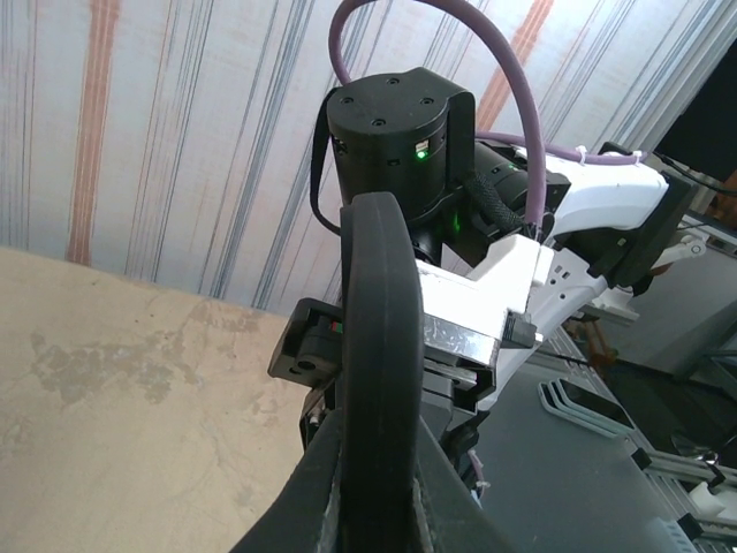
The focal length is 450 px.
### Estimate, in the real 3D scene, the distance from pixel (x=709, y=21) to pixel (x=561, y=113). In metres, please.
I get 0.230 m.

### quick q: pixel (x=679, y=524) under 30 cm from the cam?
No

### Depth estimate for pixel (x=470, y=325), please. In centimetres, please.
About 14.5 cm.

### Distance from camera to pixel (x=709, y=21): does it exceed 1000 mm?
No

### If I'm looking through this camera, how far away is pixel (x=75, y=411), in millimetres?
Somewhere near 468 mm.

